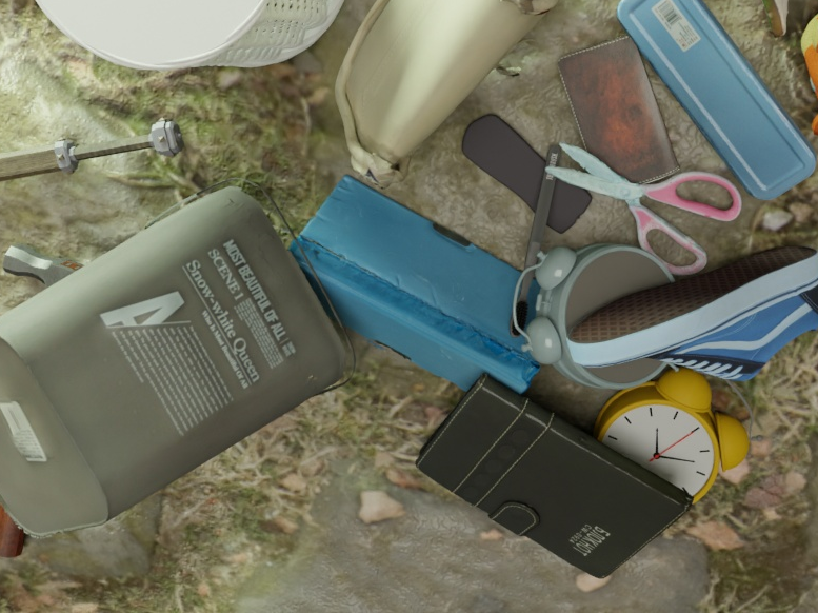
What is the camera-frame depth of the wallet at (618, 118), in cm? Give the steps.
Edges: (594, 45), (640, 183)
Actual size across the view ≈ 12.3 cm
Apparent size = √((640 − 594)² + (183 − 45)²) = 145 px
Focal length ≈ 970 px
Distance = focal length × actual size ÷ apparent size = 970 × 12.3 ÷ 145 = 82.3 cm
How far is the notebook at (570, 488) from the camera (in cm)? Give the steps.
Edges: (444, 420), (649, 543)
Actual size across the view ≈ 21.0 cm
Apparent size = √((649 − 444)² + (543 − 420)²) = 239 px
Distance = focal length × actual size ÷ apparent size = 970 × 21.0 ÷ 239 = 85.2 cm
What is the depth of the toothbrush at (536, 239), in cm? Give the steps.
Edges: (558, 146), (514, 334)
Actual size across the view ≈ 16.2 cm
Apparent size = √((558 − 514)² + (334 − 146)²) = 193 px
Distance = focal length × actual size ÷ apparent size = 970 × 16.2 ÷ 193 = 81.4 cm
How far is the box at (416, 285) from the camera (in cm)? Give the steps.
Edges: (299, 234), (539, 366)
Actual size across the view ≈ 24.0 cm
Apparent size = √((539 − 299)² + (366 − 234)²) = 274 px
Distance = focal length × actual size ÷ apparent size = 970 × 24.0 ÷ 274 = 85.0 cm
